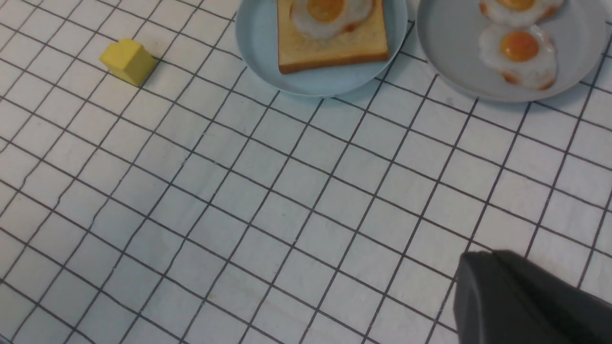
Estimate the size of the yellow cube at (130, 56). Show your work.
True size ≈ 4.8 cm
Edge pixels: (115, 76), (141, 44)
Size in the image = √((141 - 115)² + (76 - 44)²) = 41 px
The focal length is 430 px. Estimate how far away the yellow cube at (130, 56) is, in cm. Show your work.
Depth = focal length · true size / size in the image = 430 · 4.8 / 41 = 50.3 cm
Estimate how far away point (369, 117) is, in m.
0.450
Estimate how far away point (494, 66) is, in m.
0.447
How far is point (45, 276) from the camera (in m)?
0.427
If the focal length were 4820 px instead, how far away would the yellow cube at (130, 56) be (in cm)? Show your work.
Depth = focal length · true size / size in the image = 4820 · 4.8 / 41 = 564.3 cm
